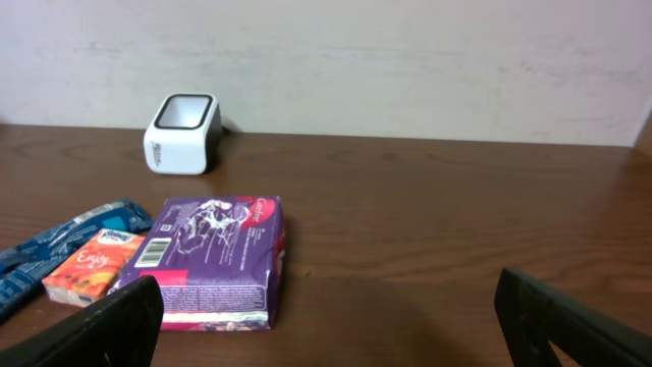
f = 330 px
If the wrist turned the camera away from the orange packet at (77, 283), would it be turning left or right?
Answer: right
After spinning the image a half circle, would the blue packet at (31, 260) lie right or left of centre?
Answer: right
